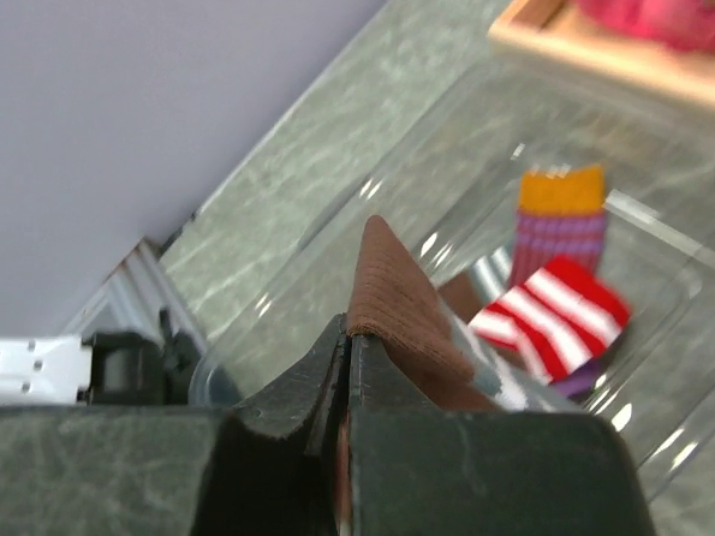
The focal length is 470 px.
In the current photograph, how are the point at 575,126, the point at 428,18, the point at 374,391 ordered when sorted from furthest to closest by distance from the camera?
1. the point at 428,18
2. the point at 575,126
3. the point at 374,391

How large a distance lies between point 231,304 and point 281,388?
501 mm

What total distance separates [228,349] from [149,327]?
14.4 cm

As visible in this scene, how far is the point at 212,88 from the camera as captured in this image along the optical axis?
2.069 ft

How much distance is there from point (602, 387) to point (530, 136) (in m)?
0.252

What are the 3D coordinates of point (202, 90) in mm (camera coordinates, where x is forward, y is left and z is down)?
(625, 204, -234)

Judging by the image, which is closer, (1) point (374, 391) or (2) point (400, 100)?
(1) point (374, 391)

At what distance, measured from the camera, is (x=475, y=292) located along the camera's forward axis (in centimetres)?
41.9

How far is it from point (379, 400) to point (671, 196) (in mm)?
405

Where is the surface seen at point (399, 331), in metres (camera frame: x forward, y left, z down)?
(0.137, -0.012, 0.018)

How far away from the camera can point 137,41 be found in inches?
21.71

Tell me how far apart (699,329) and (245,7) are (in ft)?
1.985

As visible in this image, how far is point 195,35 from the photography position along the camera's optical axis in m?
0.584

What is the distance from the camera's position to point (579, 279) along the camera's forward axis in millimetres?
361

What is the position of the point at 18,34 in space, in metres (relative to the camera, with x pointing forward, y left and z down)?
(0.489, 0.347, -0.240)

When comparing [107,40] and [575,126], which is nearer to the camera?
[575,126]

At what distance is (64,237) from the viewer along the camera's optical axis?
63.3cm

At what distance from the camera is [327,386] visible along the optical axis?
3.54 inches

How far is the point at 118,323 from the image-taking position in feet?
2.126

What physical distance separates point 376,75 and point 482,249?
0.304 meters

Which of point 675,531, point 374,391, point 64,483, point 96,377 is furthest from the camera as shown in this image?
point 96,377

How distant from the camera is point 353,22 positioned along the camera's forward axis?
0.694 m

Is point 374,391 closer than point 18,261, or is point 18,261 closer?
point 374,391
